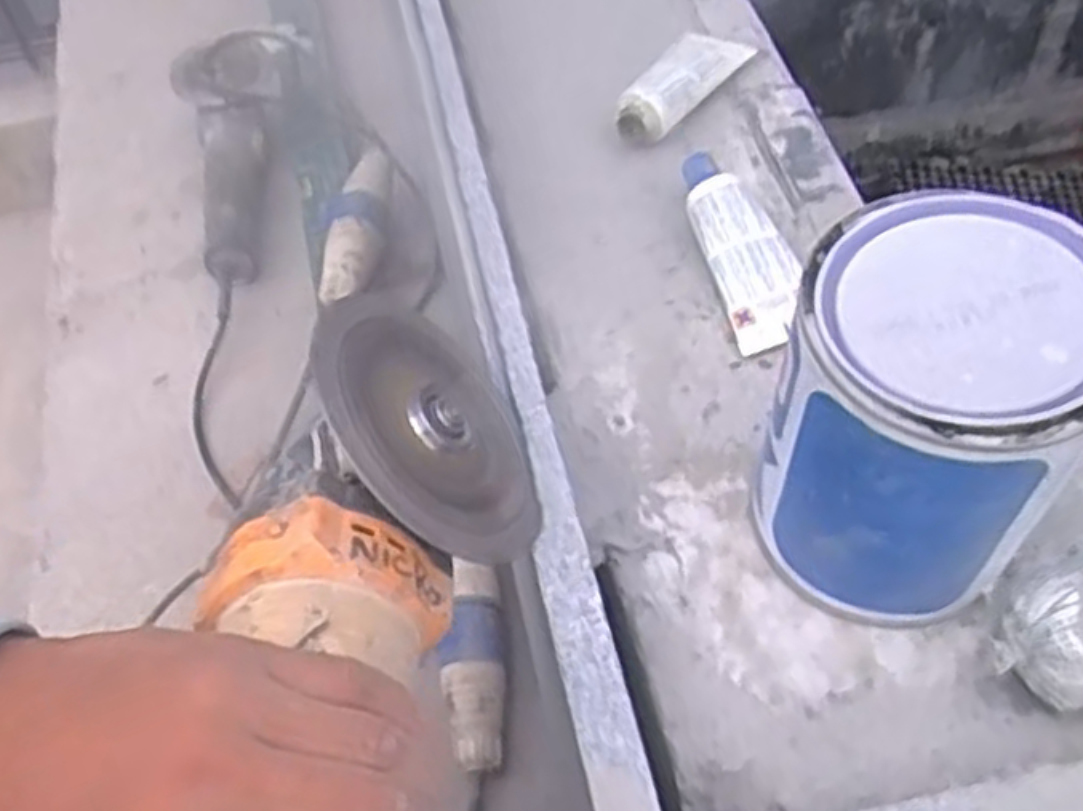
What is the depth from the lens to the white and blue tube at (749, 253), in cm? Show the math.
Edges: (701, 151), (777, 348)
True span across the view ~ 9.8 cm
Span in the image = sqrt((777 - 701)**2 + (348 - 151)**2) = 211 px
Focal length ~ 1080 px
Depth = focal length * true span / span in the image = 1080 * 9.8 / 211 = 50.2 cm
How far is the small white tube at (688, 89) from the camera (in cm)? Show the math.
Edges: (622, 136), (729, 40)
True span across the view ~ 7.7 cm
Span in the image = sqrt((729 - 622)**2 + (136 - 40)**2) = 144 px
Depth = focal length * true span / span in the image = 1080 * 7.7 / 144 = 57.8 cm
